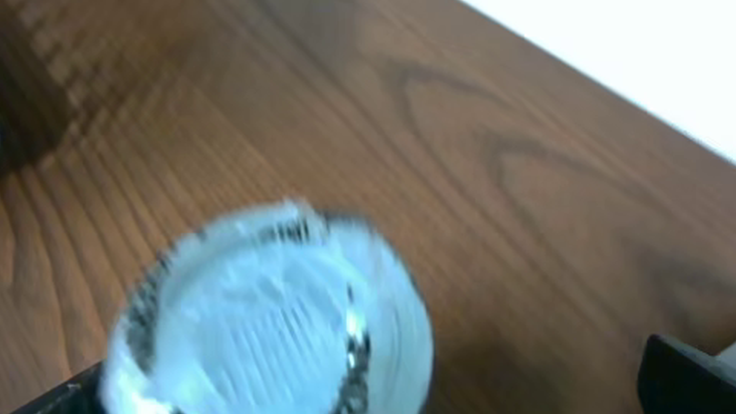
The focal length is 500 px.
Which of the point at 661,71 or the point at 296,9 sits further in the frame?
the point at 296,9

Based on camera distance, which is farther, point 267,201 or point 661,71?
point 661,71

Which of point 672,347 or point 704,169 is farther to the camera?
point 704,169

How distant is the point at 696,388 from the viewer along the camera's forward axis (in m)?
0.07

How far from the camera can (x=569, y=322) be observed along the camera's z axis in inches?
9.19

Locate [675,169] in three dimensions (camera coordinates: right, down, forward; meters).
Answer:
(0.183, -0.022, 0.292)

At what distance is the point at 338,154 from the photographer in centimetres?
29.3

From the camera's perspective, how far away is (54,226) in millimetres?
259

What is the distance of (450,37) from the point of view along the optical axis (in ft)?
1.19

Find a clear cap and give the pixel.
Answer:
(270, 345)

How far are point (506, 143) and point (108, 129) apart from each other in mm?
241

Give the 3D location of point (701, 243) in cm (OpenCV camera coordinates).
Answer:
(17.8, 1.9, 26.2)

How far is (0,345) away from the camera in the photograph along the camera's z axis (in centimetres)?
22.1

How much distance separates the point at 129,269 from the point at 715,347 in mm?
282

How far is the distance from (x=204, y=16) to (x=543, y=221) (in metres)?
0.28

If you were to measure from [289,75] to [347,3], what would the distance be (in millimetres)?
94

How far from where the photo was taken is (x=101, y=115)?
307 millimetres

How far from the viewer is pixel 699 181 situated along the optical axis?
0.941 feet
